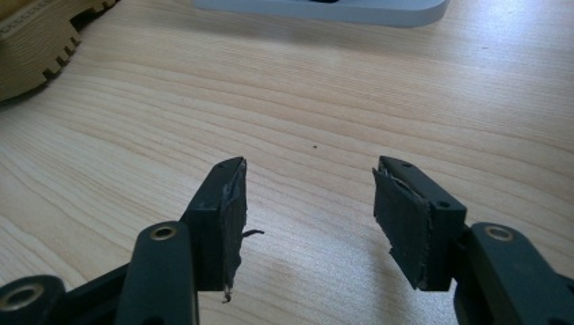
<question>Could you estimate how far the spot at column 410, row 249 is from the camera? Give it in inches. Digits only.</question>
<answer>3</answer>
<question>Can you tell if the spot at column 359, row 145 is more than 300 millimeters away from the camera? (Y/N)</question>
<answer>N</answer>
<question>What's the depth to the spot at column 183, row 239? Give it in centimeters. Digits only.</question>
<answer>6</answer>
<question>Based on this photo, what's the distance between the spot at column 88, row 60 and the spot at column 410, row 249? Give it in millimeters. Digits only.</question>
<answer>311</answer>
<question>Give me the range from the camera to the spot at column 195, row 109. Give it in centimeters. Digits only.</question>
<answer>20</answer>
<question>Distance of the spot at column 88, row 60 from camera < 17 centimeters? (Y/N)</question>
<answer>N</answer>
